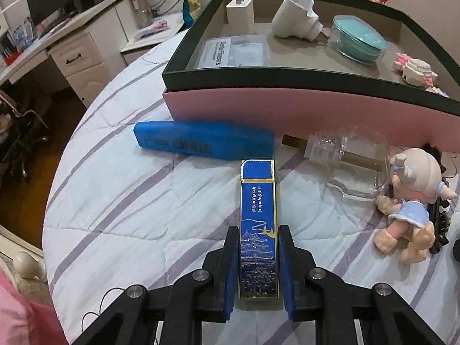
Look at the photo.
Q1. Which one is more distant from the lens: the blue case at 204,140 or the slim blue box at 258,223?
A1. The blue case

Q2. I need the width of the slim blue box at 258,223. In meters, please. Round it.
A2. Roughly 0.02 m

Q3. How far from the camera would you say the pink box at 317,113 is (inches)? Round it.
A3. Roughly 5 in

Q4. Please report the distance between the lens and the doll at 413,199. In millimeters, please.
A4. Roughly 112 mm

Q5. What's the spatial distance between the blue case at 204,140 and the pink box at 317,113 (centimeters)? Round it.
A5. Roughly 7 cm

